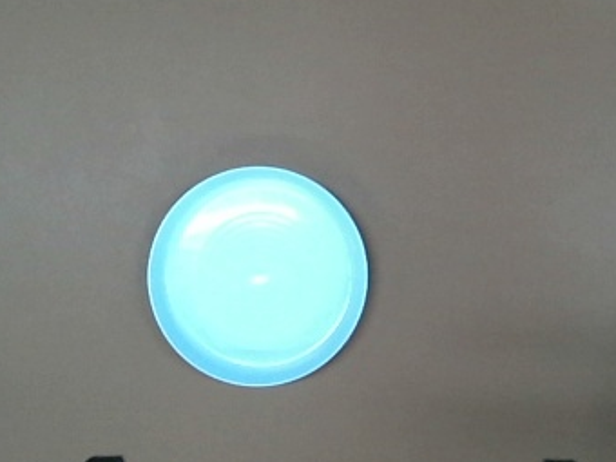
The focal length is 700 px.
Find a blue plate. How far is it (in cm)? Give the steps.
Location: (256, 272)
Edges: (147, 276), (366, 276)
Apparent size = 366 − 147 = 219 px
Physical size ≈ 18.5 cm
Distance from the camera = focal length × physical size / apparent size = 700 × 18.5 / 219 = 59.1 cm
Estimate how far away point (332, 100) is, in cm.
61.4
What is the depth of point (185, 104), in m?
0.613
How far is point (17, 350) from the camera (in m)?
0.605
